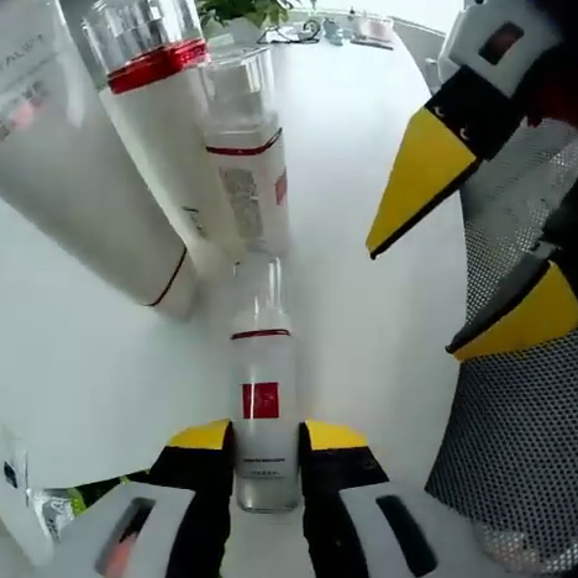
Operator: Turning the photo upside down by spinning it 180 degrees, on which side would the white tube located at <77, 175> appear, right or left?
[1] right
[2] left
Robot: 1
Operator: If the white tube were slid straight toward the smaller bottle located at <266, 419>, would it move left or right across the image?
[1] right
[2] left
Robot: 1
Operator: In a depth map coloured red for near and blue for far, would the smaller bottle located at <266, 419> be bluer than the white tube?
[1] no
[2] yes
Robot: 2
